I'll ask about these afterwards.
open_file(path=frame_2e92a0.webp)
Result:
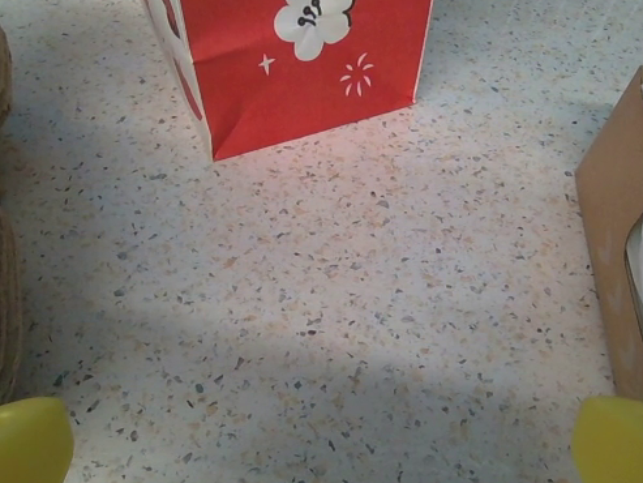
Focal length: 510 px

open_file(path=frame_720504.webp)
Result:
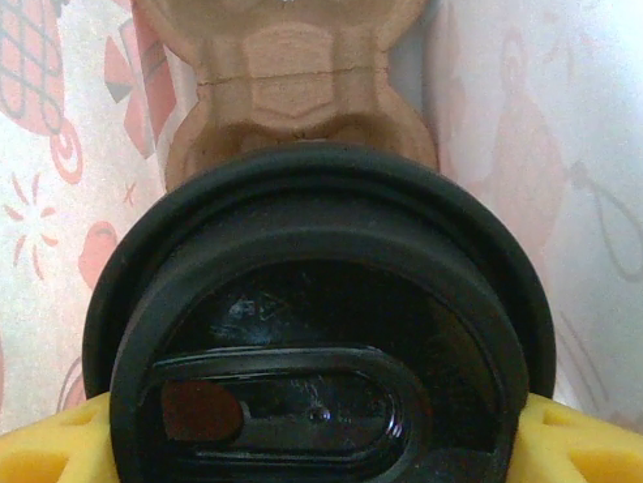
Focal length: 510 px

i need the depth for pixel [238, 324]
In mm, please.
79

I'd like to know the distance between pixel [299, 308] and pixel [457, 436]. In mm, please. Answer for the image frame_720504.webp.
30

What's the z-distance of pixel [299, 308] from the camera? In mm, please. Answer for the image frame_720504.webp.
79

